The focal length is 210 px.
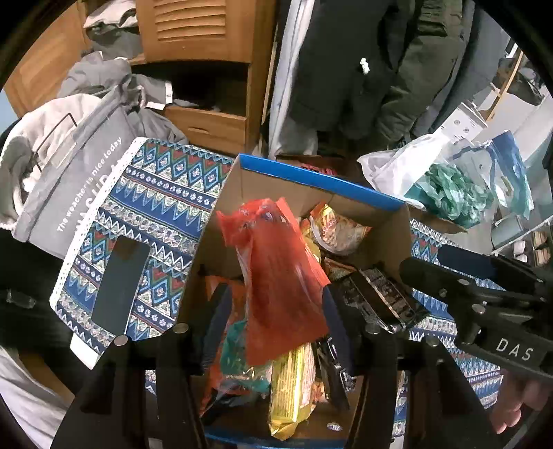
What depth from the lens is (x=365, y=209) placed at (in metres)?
0.268

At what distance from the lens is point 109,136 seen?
11.54 inches

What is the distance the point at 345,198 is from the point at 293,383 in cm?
22.1

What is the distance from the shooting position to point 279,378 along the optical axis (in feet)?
0.522

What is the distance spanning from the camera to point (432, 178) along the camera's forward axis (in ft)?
1.282

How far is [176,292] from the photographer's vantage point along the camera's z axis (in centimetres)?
28.1

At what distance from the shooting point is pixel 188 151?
0.348 metres

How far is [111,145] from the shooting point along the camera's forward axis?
308mm

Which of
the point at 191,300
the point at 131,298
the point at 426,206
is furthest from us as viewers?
the point at 426,206

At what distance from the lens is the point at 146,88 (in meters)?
0.537

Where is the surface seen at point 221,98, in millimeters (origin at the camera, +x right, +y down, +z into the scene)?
(-221, -548, 720)

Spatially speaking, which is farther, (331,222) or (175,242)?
(175,242)

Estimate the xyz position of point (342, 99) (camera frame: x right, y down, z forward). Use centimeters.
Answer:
(15.1, -29.9, 39.4)

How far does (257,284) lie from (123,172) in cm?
36.6

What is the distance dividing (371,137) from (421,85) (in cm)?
19.6

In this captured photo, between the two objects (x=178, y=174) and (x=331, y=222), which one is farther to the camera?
(x=178, y=174)

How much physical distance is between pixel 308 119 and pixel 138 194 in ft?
1.285

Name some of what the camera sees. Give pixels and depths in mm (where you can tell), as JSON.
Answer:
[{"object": "red-orange packet", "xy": [280, 276]}, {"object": "black packet", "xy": [376, 297], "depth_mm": 195}, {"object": "yellow packet", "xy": [293, 380], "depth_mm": 155}, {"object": "grey bag", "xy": [79, 172]}, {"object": "dark phone", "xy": [121, 283], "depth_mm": 261}]
